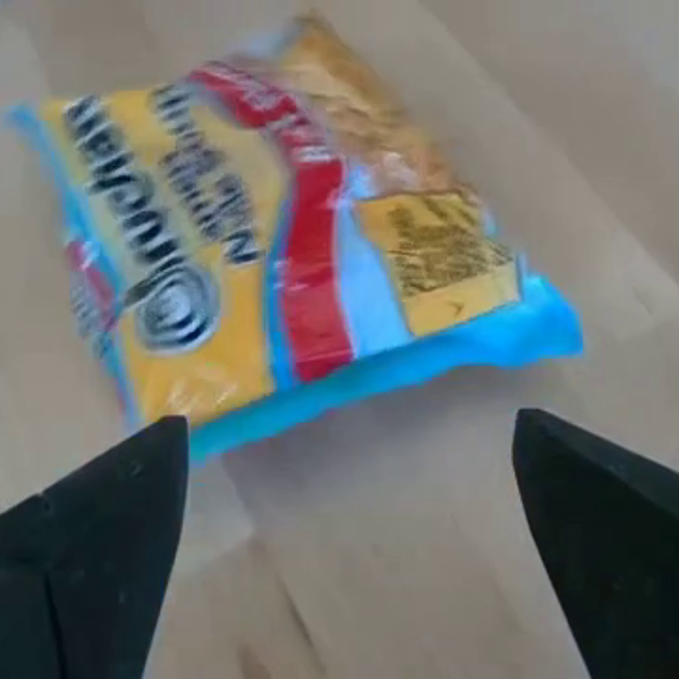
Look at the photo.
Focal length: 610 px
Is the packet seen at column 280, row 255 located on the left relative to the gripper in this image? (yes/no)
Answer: yes
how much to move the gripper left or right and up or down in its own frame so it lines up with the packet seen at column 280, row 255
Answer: left by 0.6 in, up by 0.8 in
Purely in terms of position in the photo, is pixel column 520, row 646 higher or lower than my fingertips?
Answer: lower
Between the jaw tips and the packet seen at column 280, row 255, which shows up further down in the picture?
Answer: the jaw tips
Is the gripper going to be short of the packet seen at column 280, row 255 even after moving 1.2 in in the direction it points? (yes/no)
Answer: yes
